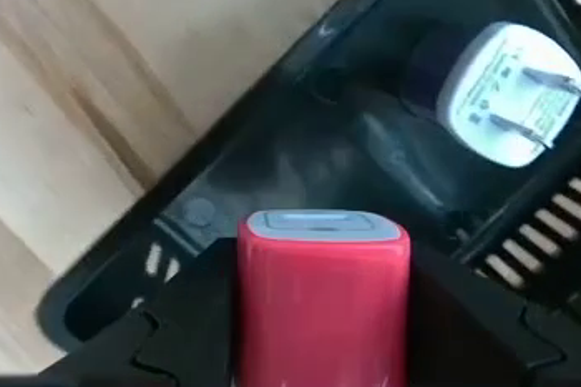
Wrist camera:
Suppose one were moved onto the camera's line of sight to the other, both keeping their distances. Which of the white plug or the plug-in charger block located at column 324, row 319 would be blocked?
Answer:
the white plug
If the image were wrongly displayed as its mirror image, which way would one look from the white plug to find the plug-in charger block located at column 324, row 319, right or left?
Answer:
right
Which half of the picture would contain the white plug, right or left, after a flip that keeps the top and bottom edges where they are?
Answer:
left
